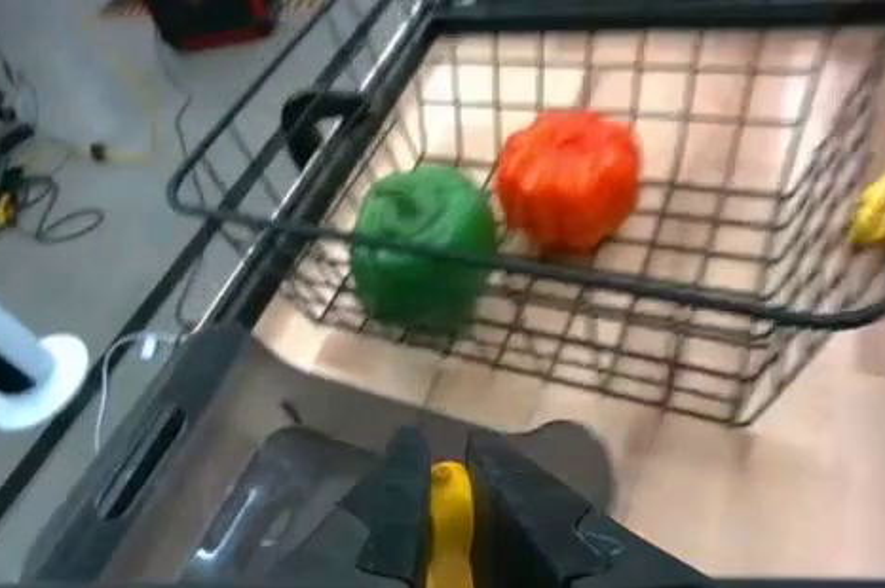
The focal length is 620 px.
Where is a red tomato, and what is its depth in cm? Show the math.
Pixel: (568, 160)
Opposite edges: (496, 180), (639, 180)
Span in pixels = 639 - 496 = 143 px
Actual span ≈ 7.4 cm
Depth = focal length * actual span / span in pixels = 620 * 7.4 / 143 = 32.1 cm
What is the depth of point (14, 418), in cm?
160.0
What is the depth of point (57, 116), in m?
2.560
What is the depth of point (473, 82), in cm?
47.5
